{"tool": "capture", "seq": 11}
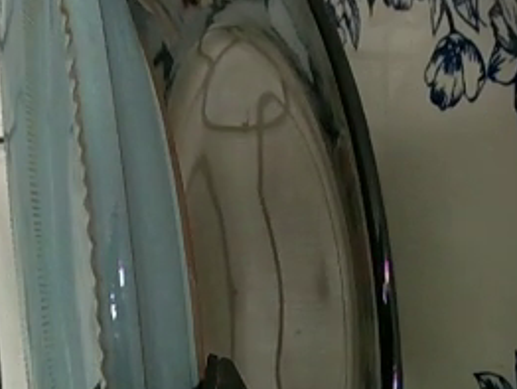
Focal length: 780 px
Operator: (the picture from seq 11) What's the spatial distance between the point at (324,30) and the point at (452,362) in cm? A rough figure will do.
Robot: Approximately 12 centimetres.
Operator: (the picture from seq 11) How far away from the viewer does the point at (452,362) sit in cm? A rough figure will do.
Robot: The point at (452,362) sits about 23 centimetres away.
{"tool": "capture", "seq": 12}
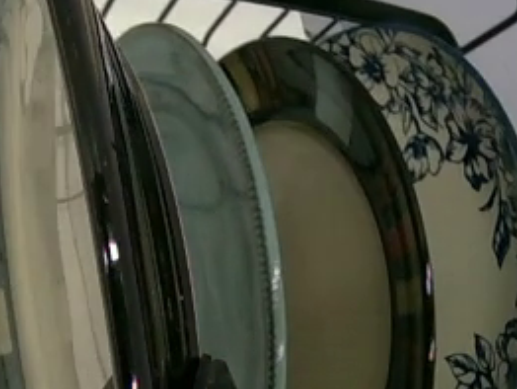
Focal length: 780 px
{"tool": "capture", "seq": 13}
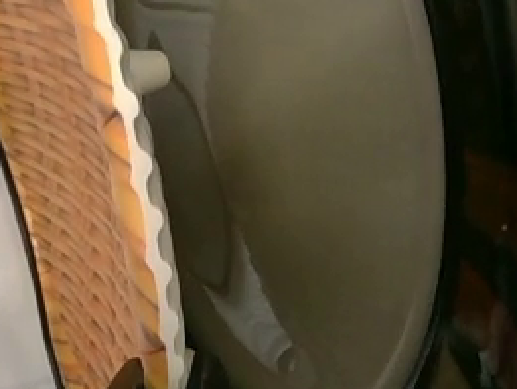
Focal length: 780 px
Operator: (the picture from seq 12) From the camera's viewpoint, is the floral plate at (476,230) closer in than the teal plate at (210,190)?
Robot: No
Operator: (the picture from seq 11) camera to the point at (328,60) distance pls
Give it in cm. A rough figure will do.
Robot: Estimated at 15 centimetres.
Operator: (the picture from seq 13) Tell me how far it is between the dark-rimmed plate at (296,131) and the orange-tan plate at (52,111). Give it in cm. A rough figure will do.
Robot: About 7 centimetres.
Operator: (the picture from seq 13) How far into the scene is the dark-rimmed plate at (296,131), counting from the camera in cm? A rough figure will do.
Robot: Somewhere near 15 centimetres.
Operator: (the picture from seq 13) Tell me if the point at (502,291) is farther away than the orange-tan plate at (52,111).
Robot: No
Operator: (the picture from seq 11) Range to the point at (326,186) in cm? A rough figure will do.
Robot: Roughly 15 centimetres from the viewpoint.
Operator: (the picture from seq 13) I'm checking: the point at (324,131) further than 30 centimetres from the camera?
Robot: No
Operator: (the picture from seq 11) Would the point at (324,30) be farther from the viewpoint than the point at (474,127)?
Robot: No
